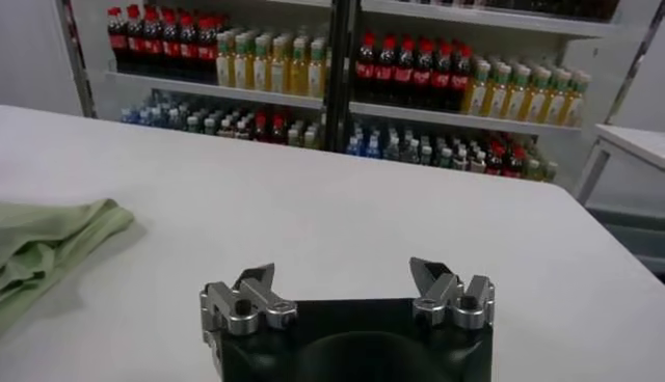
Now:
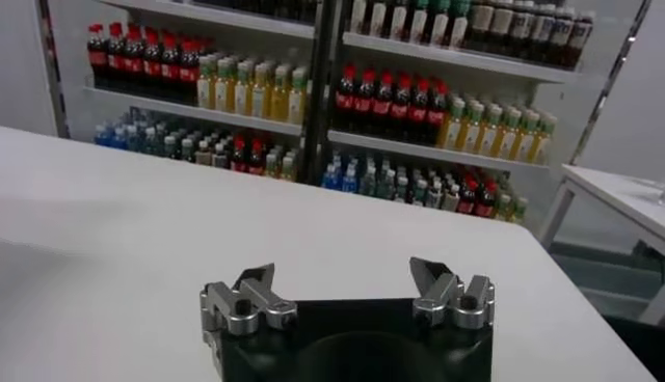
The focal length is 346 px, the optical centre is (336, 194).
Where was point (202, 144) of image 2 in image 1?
[224, 123]
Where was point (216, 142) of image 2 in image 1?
[238, 120]
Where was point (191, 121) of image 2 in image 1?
[212, 101]
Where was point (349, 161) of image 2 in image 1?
[371, 133]
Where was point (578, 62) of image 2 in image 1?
[615, 12]
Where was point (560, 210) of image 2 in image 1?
[593, 172]
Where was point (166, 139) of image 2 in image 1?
[189, 120]
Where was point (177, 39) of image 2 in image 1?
[194, 18]
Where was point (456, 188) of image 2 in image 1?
[482, 155]
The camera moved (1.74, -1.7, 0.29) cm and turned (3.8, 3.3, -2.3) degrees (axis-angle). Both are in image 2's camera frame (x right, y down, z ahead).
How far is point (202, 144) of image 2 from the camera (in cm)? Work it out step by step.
Same point in image 1: (224, 123)
Lens distortion: small
Corrected for the turn = (224, 123) rotated by (-3.8, -3.3, 2.3) degrees = (206, 141)
Parallax in x = 206 − 202 = 4 px, too small to triangulate
Depth ≈ 141.3 cm
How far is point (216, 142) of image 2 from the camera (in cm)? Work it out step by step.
Same point in image 1: (238, 120)
Lens distortion: small
Corrected for the turn = (238, 120) rotated by (-3.8, -3.3, 2.3) degrees = (220, 138)
Parallax in x = 220 − 216 = 4 px, too small to triangulate
Depth ≈ 149.5 cm
